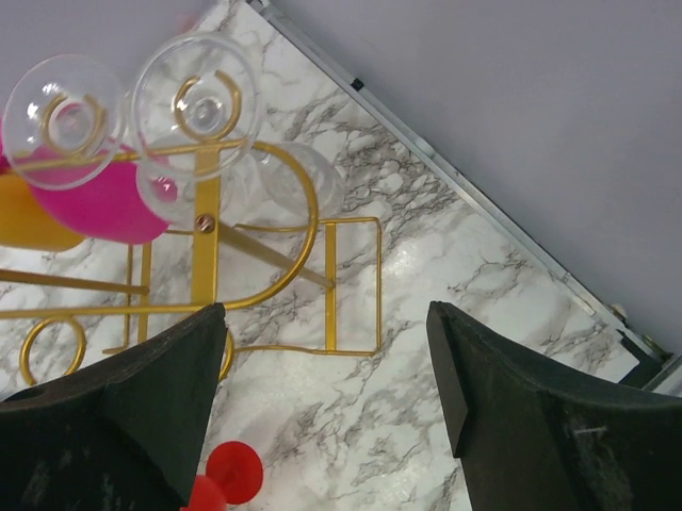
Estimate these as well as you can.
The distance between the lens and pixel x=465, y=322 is 0.12 m.
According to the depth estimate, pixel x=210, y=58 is 0.20 m from the camera.
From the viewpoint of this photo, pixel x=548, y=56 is 0.26 m away.
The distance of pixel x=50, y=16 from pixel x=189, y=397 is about 0.56 m.
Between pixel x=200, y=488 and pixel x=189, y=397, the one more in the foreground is pixel x=189, y=397.
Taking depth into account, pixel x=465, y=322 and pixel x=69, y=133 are 0.21 m apart.
